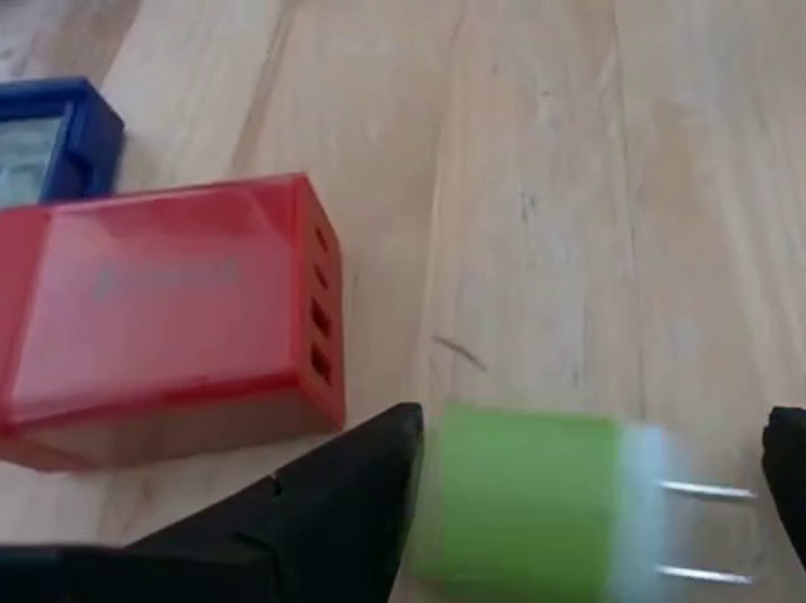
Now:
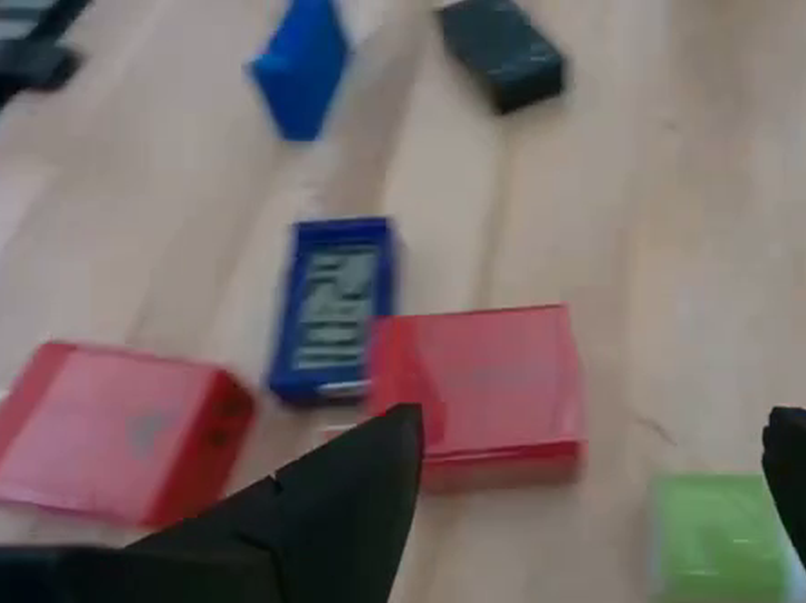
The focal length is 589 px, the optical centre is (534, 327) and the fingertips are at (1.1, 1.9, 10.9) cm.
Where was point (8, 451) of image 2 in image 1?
out of view
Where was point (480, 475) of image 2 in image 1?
[143, 431]
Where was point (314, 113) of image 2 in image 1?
out of view
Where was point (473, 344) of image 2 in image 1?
[147, 240]
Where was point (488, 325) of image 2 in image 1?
[175, 210]
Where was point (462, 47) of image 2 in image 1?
out of view
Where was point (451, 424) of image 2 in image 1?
[86, 360]
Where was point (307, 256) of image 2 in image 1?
out of view
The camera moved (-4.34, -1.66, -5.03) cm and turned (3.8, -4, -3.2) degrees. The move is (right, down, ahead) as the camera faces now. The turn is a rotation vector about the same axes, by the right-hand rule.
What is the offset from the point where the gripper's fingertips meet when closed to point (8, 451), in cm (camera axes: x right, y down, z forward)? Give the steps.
In image 1: out of view, so can't triangulate
Estimated depth: about 14.7 cm
Right of the camera: about -13.3 cm
Down from the camera: about 3.1 cm
Offset = (right, down, depth) - fingertips = (-13.3, 3.1, 14.7) - (1.1, 1.9, 10.9) = (-14.4, 1.2, 3.8) cm
If I closed now, would that point be between the fingertips? no
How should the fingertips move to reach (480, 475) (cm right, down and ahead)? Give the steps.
In image 1: (143, 431)
Lens distortion: small
Corrected for the turn = (143, 431) rotated by (-3.8, 4, 3.2) degrees = (189, 446)
Shift in x = 189 - 480 = -291 px
Pixels from centre = 189 - 534 = -345 px
Depth = (focal length * move right - pixels from centre * move ahead) / shift = (589 * (-4.34) - (-345) * (-5.03)) / (-291) = (-2556.26 - 1735.35) / (-291) = -4291.61 / (-291) = 14.7 cm
Right of the camera = (x - centre x) * depth / focal length = (480 - 534) * 14.7 / 589 = -1.3 cm
Down from the camera = (y - centre y) * depth / focal length = (475 - 327) * 14.7 / 589 = 3.7 cm
Offset = (right, down, depth) - fingertips = (-1.3, 3.7, 14.7) - (1.1, 1.9, 10.9) = (-2.4, 1.8, 3.8) cm
If I closed now, would that point be between the fingertips? no
